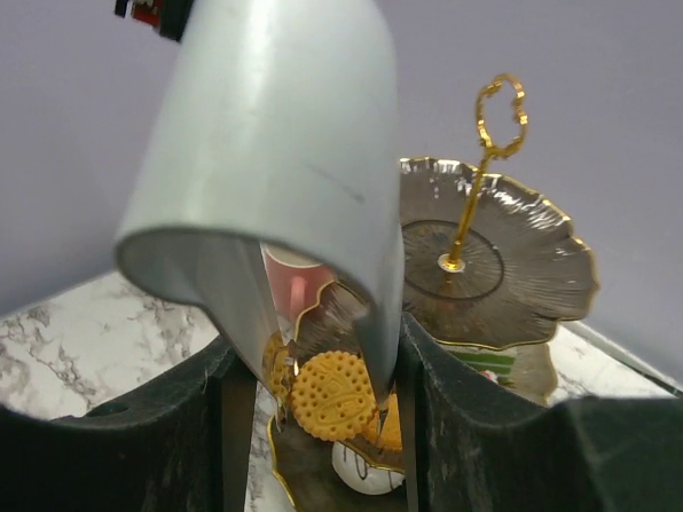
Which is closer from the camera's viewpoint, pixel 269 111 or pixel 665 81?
pixel 269 111

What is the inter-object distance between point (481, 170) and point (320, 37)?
0.569ft

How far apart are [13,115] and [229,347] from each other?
507 millimetres

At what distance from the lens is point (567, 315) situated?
240 mm

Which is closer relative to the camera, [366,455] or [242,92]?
[242,92]

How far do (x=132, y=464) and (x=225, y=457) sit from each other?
42 millimetres

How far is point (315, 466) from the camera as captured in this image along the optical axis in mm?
391

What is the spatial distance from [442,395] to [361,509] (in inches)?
13.35

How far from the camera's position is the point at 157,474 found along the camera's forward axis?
0.068 metres

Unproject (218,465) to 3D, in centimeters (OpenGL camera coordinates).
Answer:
(-2.7, -4.6, -9.7)

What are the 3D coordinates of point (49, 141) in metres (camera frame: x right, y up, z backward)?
(-0.328, 0.129, -0.509)

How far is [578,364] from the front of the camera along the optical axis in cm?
52.1

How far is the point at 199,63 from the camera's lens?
0.085 meters

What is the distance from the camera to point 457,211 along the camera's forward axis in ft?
1.051

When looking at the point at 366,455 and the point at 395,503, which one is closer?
the point at 366,455

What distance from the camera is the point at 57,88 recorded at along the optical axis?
490mm

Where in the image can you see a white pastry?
(366, 472)

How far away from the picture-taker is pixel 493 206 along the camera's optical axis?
1.043 feet

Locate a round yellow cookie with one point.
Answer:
(335,394)
